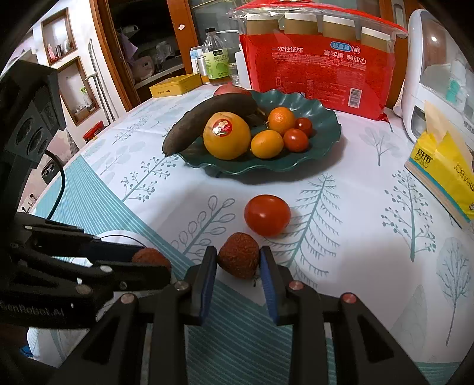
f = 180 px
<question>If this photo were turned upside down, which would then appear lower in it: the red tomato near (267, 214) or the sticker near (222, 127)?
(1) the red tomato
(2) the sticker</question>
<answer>(2) the sticker</answer>
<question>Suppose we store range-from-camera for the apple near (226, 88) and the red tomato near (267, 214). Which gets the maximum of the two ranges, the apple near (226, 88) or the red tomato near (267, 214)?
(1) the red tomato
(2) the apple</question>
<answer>(2) the apple</answer>
